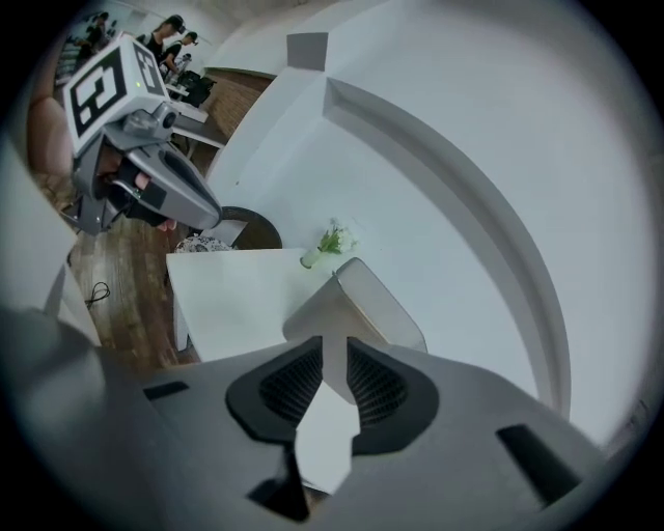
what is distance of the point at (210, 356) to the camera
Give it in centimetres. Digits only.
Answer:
23.8
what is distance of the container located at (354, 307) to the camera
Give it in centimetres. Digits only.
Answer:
28.7
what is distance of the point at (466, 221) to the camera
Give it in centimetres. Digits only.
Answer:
51.3
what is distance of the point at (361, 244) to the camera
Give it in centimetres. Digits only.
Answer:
69.9
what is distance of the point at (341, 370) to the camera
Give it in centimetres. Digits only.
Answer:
34.7
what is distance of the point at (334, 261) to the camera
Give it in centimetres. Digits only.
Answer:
75.8
